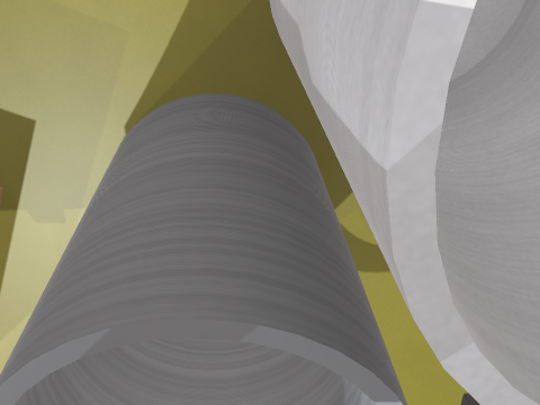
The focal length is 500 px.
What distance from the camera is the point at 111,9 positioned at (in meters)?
0.128

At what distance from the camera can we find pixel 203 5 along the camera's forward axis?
129 millimetres

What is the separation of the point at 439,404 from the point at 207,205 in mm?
172

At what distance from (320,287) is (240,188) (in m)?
0.026

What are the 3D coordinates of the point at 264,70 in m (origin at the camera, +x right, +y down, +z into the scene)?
(-0.001, -0.037, 0.139)

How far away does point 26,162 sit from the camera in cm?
14.7

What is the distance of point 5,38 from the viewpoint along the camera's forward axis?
0.129 m

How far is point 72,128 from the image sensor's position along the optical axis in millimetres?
143

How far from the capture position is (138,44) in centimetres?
13.3

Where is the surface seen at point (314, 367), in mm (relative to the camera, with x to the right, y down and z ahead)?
(11, 39, 120)

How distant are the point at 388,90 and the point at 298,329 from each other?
0.127 ft

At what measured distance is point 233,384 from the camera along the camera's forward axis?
12.9 centimetres

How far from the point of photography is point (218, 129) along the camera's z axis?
0.115 meters

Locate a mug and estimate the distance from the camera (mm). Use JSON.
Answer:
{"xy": [205, 263], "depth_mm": 68}
